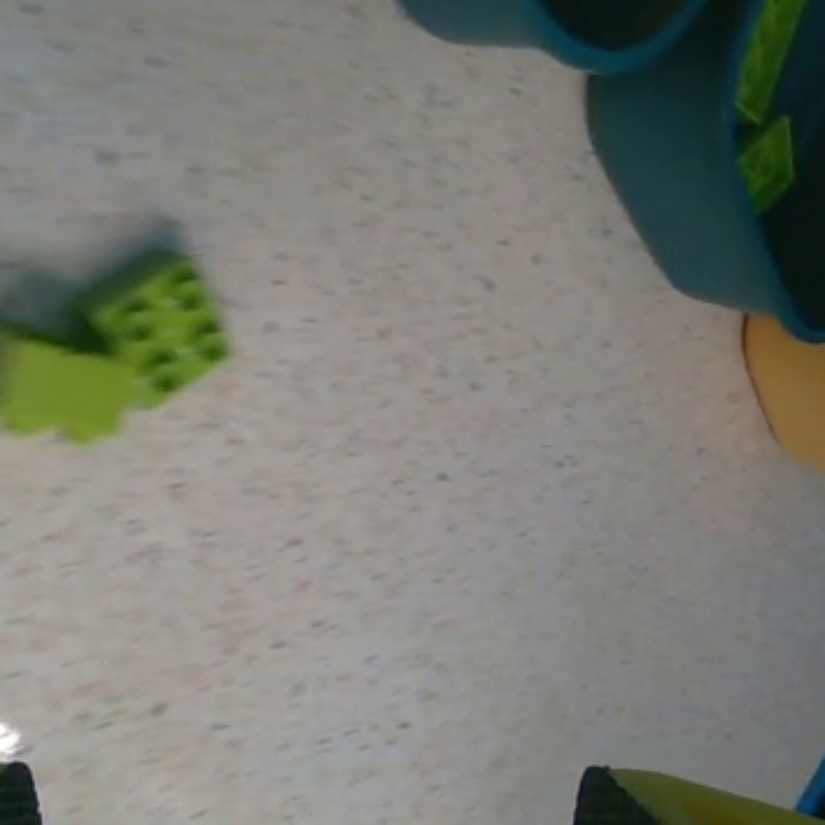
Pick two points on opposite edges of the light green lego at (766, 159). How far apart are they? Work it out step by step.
Real size ≈ 3.6 cm
Edges: (766, 129), (766, 210)
Apparent size = 210 − 129 = 81 px
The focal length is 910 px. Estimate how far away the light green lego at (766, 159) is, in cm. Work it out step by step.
Depth = focal length × real size / apparent size = 910 × 3.6 / 81 = 40.4 cm
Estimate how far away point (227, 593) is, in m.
0.308
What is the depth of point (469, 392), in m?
0.347
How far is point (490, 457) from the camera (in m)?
0.366
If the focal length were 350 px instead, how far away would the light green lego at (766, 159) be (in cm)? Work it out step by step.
Depth = focal length × real size / apparent size = 350 × 3.6 / 81 = 15.6 cm
